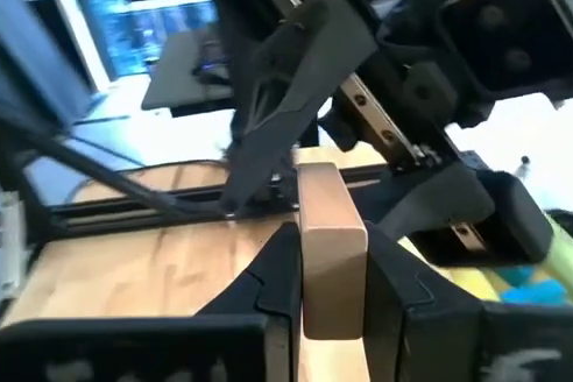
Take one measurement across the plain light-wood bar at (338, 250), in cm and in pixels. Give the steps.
True size ≈ 1.5 cm
Edge pixels: (302, 252), (367, 249)
Apparent size = √((367 − 302)² + (252 − 249)²) = 65 px
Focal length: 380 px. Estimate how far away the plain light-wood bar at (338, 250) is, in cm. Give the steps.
Distance = focal length × true size ÷ apparent size = 380 × 1.5 ÷ 65 = 8.8 cm
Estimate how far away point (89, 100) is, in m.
3.402
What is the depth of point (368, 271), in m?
0.076
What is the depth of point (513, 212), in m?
0.155
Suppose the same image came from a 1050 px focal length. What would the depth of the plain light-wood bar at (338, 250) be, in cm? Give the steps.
Distance = focal length × true size ÷ apparent size = 1050 × 1.5 ÷ 65 = 24.2 cm
